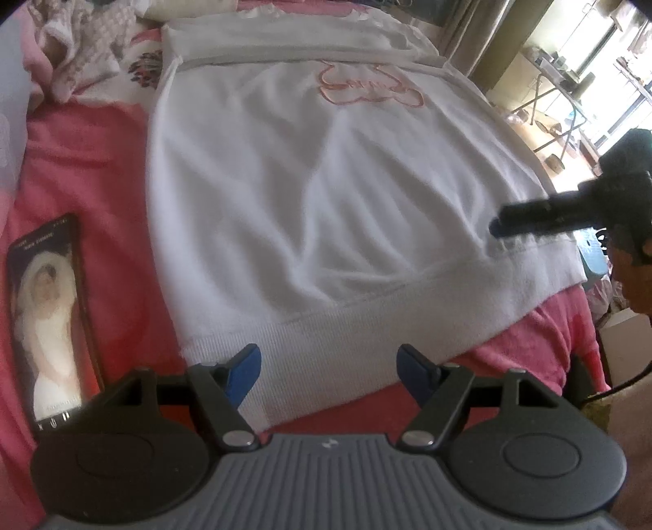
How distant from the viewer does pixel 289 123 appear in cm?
26.8

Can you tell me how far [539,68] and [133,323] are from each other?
2.004 m

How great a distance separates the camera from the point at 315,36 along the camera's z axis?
35.4cm

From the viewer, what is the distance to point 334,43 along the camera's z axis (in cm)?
35.4

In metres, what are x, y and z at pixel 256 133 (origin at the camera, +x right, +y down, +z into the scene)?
(-0.064, -0.130, 0.253)

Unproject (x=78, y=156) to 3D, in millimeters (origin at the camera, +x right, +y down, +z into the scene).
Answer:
(-227, -110, 194)

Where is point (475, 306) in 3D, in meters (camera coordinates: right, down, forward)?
(0.123, 0.024, 0.232)

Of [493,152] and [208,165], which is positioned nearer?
[208,165]

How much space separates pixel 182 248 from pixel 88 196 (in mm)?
107

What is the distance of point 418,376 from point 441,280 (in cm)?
14.0

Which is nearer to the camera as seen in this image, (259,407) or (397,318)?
(259,407)

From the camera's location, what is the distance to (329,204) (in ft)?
0.781

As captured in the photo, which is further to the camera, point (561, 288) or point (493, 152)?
point (493, 152)

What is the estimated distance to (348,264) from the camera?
8.67 inches

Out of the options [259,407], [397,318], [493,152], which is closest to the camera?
[259,407]

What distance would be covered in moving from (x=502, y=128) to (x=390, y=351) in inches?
16.03

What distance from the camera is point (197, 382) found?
0.083 metres

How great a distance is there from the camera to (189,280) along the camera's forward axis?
0.183 metres

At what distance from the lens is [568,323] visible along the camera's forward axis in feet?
0.917

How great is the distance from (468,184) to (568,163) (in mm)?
2112

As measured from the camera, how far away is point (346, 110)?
29.7 centimetres

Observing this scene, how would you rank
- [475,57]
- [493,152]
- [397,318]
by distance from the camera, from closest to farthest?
[397,318], [493,152], [475,57]

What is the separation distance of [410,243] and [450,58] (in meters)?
1.692
